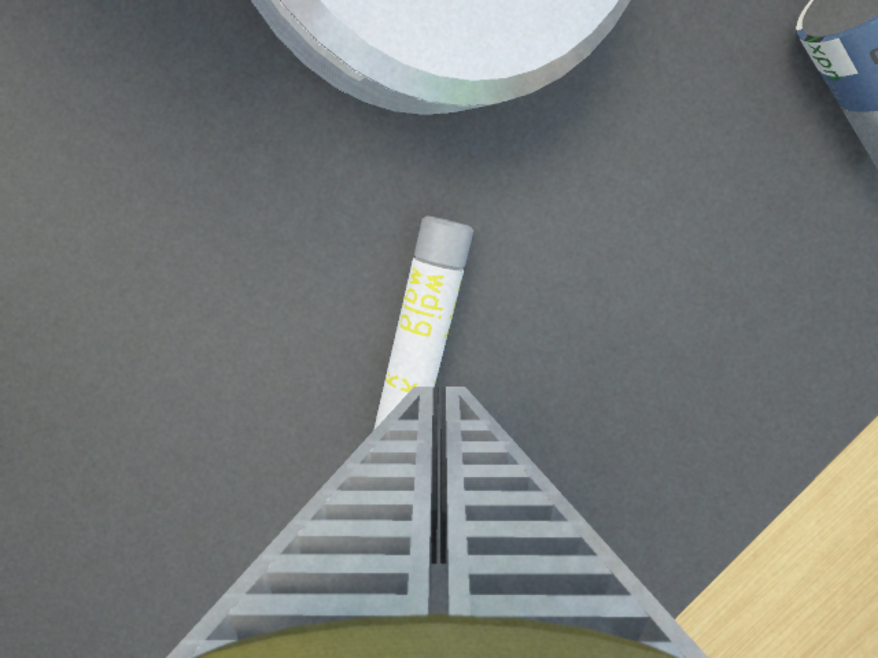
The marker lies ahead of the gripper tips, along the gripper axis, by 1.1 inches.
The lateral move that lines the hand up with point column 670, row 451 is 3.4 inches to the right.
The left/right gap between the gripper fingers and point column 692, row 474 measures 3.8 inches to the right.
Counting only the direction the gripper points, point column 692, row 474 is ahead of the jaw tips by 2.0 inches.
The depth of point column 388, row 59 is 3.7 inches.
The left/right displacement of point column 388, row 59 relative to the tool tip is 0.4 inches to the left.
